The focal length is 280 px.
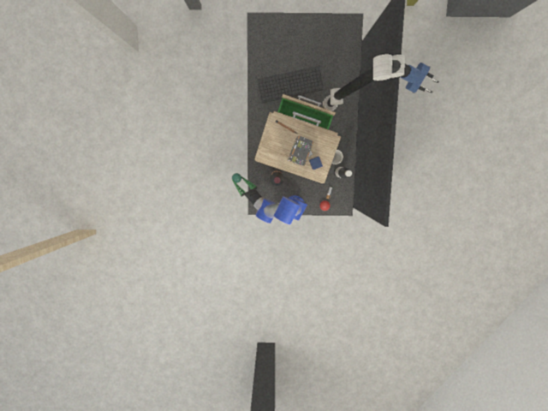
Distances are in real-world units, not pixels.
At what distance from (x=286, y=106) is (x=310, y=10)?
111.9 cm

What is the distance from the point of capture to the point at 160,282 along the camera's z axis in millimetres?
2528

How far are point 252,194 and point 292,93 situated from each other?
2.032ft

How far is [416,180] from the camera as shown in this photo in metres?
2.376

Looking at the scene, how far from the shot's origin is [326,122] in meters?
1.622

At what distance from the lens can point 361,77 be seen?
43.87 inches

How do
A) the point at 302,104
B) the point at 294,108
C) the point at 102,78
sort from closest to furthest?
the point at 302,104 < the point at 294,108 < the point at 102,78

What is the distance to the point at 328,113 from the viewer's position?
1.512 metres

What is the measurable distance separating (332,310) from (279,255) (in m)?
0.704

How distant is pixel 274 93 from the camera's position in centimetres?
159.8

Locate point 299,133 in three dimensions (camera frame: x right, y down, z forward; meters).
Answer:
(0.108, -0.310, 1.214)

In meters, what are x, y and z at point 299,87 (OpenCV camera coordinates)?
(0.142, -0.662, 1.592)

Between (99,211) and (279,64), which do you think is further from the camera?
(99,211)

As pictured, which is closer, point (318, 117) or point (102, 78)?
point (318, 117)

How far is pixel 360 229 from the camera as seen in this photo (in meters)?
2.444

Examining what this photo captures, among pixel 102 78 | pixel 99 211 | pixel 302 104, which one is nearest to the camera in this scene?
pixel 302 104

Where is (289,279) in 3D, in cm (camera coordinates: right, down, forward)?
(14.1, 65.8, 251.6)

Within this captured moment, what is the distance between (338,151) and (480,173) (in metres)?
1.577

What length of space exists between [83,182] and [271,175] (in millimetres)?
1842

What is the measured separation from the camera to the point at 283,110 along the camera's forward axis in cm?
161.6

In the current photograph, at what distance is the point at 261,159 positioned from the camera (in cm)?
123.2

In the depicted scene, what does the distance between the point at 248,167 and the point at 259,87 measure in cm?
45.1

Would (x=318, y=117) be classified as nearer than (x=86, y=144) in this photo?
Yes
